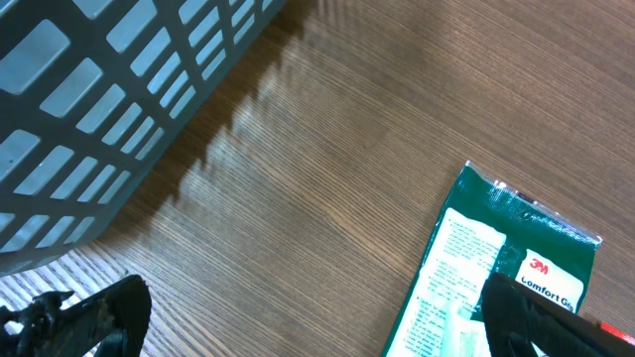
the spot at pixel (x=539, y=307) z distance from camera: 72 mm
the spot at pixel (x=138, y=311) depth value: 84 mm
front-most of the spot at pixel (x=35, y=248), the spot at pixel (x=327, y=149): the spot at pixel (x=35, y=248)
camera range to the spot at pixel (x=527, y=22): 325 mm
